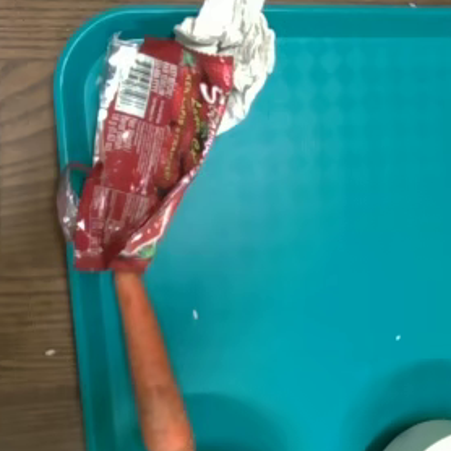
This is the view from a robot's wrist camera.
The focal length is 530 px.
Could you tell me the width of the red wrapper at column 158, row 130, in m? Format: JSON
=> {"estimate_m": 0.058}
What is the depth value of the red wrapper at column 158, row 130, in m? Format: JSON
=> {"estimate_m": 0.294}
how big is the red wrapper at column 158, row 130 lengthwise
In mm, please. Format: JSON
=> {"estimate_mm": 130}
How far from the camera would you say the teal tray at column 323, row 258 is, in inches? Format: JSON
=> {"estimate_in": 13.6}
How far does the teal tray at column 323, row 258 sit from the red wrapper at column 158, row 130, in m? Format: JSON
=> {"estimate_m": 0.133}
